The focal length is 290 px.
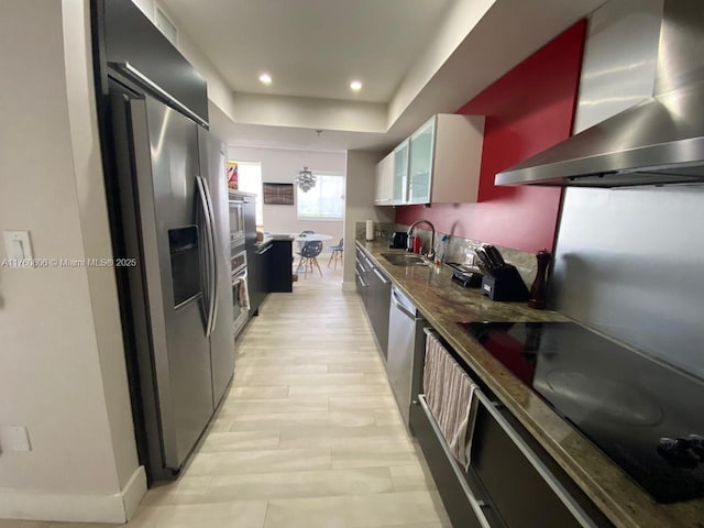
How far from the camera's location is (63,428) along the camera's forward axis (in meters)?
1.22

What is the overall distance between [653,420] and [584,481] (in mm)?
370

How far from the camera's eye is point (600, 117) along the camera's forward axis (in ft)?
4.33

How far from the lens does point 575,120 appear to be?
1440mm

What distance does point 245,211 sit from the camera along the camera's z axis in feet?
10.4

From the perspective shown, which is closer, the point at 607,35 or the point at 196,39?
the point at 607,35

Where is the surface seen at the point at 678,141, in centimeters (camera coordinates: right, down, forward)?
(71, -27, 62)

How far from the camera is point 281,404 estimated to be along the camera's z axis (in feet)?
6.86

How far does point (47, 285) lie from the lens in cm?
111

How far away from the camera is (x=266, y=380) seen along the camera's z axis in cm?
237

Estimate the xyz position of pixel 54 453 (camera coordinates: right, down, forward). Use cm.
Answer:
(-130, 83, 125)

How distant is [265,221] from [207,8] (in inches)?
236

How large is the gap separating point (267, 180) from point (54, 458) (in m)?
7.00

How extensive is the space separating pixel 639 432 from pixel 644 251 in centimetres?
77

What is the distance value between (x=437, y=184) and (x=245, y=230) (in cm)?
207

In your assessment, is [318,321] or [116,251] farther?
[318,321]

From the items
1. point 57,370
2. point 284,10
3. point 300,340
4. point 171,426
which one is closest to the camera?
point 57,370

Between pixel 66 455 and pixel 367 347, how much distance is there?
224cm

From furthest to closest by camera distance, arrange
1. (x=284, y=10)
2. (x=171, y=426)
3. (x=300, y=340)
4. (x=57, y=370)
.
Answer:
(x=300, y=340) > (x=284, y=10) > (x=171, y=426) > (x=57, y=370)

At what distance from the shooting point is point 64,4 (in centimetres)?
99

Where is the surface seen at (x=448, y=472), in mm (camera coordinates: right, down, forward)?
(422, 913, 1251)

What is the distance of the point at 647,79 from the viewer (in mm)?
1120

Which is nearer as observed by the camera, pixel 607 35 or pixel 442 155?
pixel 607 35
